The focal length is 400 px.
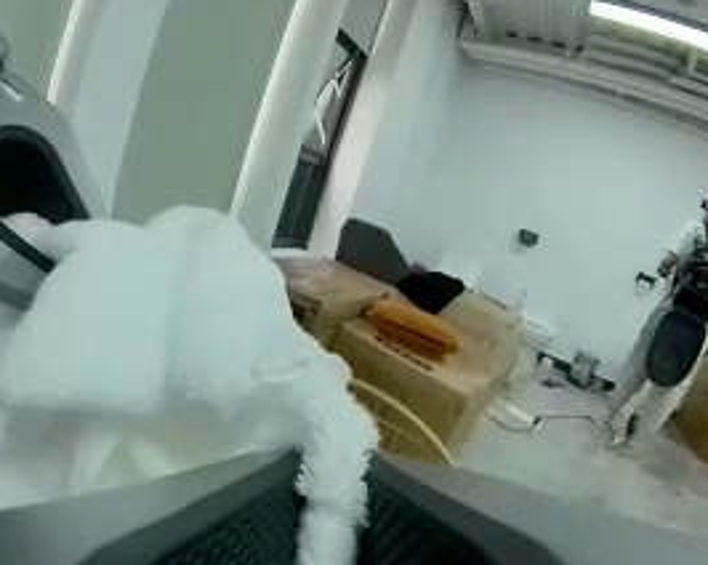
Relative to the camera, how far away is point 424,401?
1.34 meters

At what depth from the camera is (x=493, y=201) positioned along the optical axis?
138.73 inches

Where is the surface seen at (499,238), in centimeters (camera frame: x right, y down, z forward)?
(132.0, -39.1, 353.2)

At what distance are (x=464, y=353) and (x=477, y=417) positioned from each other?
0.29m

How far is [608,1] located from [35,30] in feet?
9.29

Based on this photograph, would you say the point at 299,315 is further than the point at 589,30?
No

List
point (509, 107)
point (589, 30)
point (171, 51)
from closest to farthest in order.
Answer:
point (171, 51) → point (589, 30) → point (509, 107)

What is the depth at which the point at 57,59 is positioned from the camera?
3.012 ft

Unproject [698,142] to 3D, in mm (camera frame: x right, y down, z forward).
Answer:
(2929, -1132, 2702)

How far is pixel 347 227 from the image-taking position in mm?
2130

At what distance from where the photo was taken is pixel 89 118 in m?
0.95

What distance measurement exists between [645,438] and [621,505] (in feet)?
3.73

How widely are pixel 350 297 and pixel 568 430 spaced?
5.647 feet

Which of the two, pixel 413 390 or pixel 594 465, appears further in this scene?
pixel 594 465

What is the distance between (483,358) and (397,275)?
649mm

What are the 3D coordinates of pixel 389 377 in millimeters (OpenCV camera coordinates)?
(128, 334, 1402)

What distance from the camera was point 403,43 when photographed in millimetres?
2343

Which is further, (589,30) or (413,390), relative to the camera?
(589,30)

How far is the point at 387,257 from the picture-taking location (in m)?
2.04

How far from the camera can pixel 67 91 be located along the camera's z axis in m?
0.91

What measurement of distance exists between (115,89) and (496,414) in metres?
2.35

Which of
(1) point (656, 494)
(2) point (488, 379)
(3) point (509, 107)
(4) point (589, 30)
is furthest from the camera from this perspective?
(3) point (509, 107)

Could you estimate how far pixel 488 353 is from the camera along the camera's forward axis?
158.9cm
